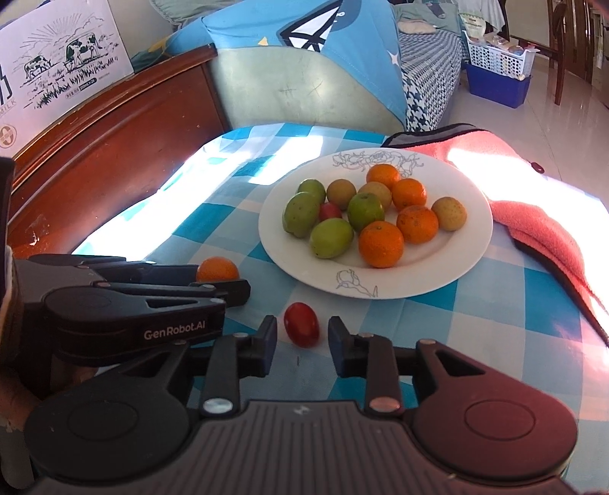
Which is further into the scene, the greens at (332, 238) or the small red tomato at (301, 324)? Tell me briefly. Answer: Farther: the greens
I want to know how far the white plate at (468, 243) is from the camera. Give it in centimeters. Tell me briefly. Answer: 18 centimeters.
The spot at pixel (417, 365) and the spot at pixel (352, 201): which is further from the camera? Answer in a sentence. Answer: I'd go with the spot at pixel (352, 201).
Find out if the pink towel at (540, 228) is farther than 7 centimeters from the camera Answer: Yes
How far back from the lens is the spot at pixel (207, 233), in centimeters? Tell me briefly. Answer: Somewhere near 28 centimeters.
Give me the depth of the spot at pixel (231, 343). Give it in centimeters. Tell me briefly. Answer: Depth: 9 centimeters.
